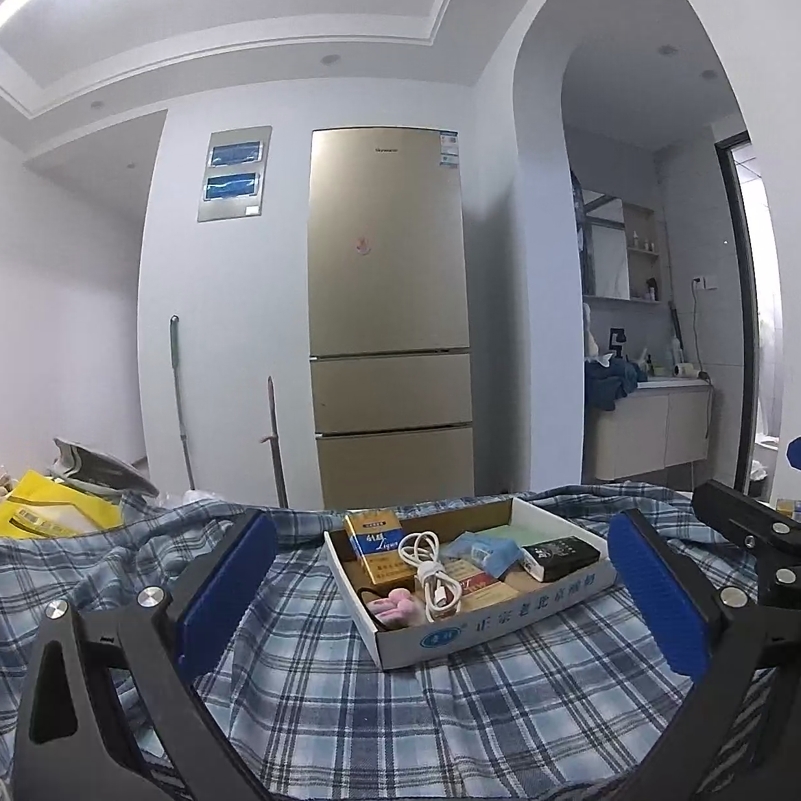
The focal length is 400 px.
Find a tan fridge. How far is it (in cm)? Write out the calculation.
Location: (384, 228)
Edges: (309, 320), (467, 312)
Apparent size = sqrt((467 - 309)**2 + (320 - 312)**2) = 158 px
Actual size ~ 51.4 cm
Distance from the camera = focal length * actual size / apparent size = 400 * 51.4 / 158 = 130.1 cm
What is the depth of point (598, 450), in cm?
160.5
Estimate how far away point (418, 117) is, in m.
1.667
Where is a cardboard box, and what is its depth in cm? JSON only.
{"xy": [395, 650], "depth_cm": 23.2}
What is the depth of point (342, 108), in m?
1.573
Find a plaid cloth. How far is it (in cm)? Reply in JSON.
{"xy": [567, 700], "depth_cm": 19.6}
